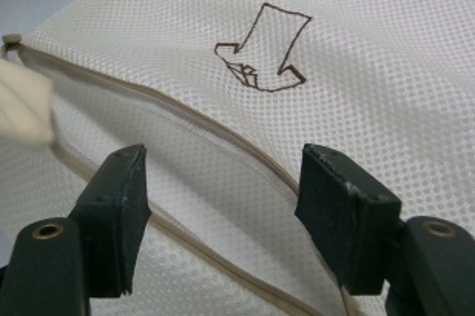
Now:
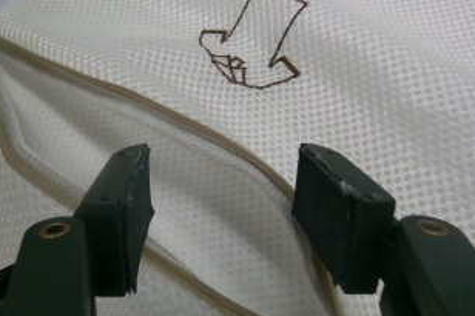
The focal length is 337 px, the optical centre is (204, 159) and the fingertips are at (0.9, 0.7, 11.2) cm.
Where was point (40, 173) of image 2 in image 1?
[81, 162]
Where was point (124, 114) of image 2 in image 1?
[150, 111]
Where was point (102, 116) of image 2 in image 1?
[130, 114]
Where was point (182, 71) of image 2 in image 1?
[201, 76]
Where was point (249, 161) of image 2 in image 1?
[258, 157]
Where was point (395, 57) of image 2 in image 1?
[391, 64]
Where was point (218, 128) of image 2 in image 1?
[231, 125]
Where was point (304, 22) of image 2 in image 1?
[309, 34]
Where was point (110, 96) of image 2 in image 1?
[138, 95]
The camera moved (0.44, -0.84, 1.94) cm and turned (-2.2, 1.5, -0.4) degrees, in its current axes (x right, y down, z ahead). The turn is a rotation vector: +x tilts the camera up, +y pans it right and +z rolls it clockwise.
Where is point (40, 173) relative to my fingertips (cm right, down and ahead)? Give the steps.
Same point in image 1: (81, 162)
Lens distortion: small
With the camera's turn undone = (81, 162) rotated by (2.2, -1.5, 0.4) degrees = (71, 148)
Disparity in x = 71 - 40 = 31 px
Pixels from centre = 71 - 204 = -133 px
Depth = (focal length * move right - pixels from centre * move ahead) / disparity = (337 * 0.44 - (-133) * 1.94) / 31 = (148.28 - (-258.02)) / 31 = 406.3 / 31 = 13.1 cm
Right of the camera = (x - centre x) * depth / focal length = (40 - 204) * 13.1 / 337 = -6.4 cm
Down from the camera = (y - centre y) * depth / focal length = (173 - 159) * 13.1 / 337 = 0.5 cm
Offset = (right, down, depth) - fingertips = (-6.4, 0.5, 13.1) - (0.9, 0.7, 11.2) = (-7.3, -0.2, 1.9) cm
Between the fingers? no
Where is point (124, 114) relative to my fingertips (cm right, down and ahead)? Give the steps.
Same point in image 1: (150, 111)
Lens distortion: small
With the camera's turn undone = (150, 111) rotated by (2.2, -1.5, 0.4) degrees = (141, 97)
Disparity in x = 141 - 124 = 17 px
Pixels from centre = 141 - 204 = -63 px
Depth = (focal length * move right - pixels from centre * move ahead) / disparity = (337 * 0.44 - (-63) * 1.94) / 17 = (148.28 - (-122.22)) / 17 = 270.5 / 17 = 15.9 cm
Right of the camera = (x - centre x) * depth / focal length = (124 - 204) * 15.9 / 337 = -3.8 cm
Down from the camera = (y - centre y) * depth / focal length = (114 - 159) * 15.9 / 337 = -2.1 cm
Offset = (right, down, depth) - fingertips = (-3.8, -2.1, 15.9) - (0.9, 0.7, 11.2) = (-4.7, -2.8, 4.7) cm
Between the fingers? no
